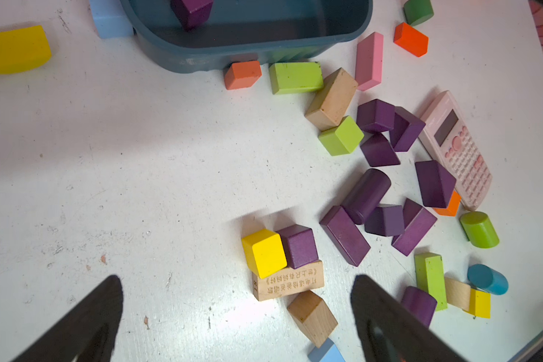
Operator: If you swept your eyes down from the top edge of the picture, which of the purple cube @ column 192, row 1 or the yellow cube @ column 263, row 249 would you come to first?
Robot: the purple cube
Operator: To carry something from the small dark-purple wooden cube @ column 375, row 113 over to the yellow cube @ column 263, row 249, which direction in the camera image does the arm travel, right or left?
Robot: left
Operator: If this photo were rotated 180 degrees, would the small dark-purple wooden cube @ column 375, row 113 end up to the right or left of the yellow cube @ column 263, row 249?
Robot: left
Operator: Once the picture is rotated 180 degrees, which would have the larger top-origin y pixel value, the small dark-purple wooden cube @ column 375, row 113 or the yellow cube @ column 263, row 249?
Robot: the small dark-purple wooden cube
